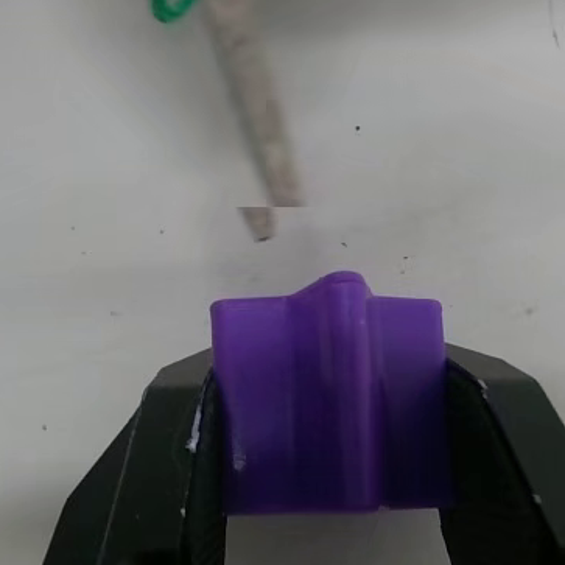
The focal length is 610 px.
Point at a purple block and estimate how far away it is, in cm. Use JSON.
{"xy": [329, 396], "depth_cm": 7.8}
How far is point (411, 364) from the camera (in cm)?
8.2
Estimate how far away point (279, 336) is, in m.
0.082
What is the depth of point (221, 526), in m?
0.080
